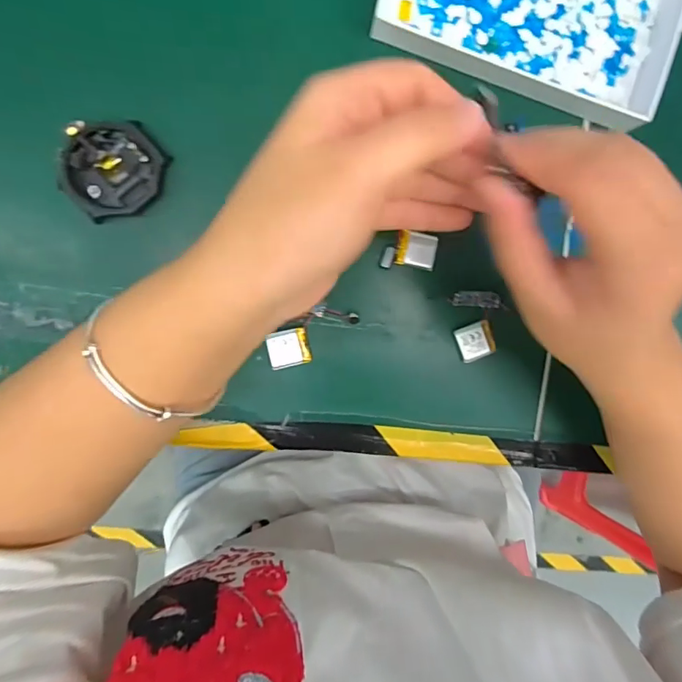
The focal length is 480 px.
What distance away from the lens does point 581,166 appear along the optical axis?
0.508ft

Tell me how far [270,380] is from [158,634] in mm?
139

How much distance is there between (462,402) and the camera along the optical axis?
34.7 centimetres

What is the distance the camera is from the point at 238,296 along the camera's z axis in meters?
0.177

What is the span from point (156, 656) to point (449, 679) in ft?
0.428

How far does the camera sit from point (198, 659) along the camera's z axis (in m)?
0.194

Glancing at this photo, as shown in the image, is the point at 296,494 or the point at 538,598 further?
the point at 296,494

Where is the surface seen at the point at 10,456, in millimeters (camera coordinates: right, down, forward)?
(-138, 48, 223)

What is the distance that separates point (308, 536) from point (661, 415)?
0.769ft

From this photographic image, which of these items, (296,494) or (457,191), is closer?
(457,191)

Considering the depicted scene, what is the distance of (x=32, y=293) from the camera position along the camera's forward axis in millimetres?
287

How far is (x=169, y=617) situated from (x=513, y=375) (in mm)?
250

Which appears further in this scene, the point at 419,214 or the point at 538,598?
the point at 538,598

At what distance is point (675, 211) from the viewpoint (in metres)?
0.156

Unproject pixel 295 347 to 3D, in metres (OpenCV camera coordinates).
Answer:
(-0.025, 0.003, 0.291)

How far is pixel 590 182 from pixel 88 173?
258 mm

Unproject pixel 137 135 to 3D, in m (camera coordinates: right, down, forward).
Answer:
(-0.109, -0.113, 0.273)

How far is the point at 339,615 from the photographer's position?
24.0 centimetres

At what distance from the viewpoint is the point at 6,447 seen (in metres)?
0.224

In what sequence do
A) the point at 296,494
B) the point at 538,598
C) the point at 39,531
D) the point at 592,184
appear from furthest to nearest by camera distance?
the point at 296,494 → the point at 538,598 → the point at 39,531 → the point at 592,184

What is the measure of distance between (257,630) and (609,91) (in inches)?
14.08

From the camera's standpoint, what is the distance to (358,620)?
0.244 meters

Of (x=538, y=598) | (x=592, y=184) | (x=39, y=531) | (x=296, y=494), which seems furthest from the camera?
(x=296, y=494)
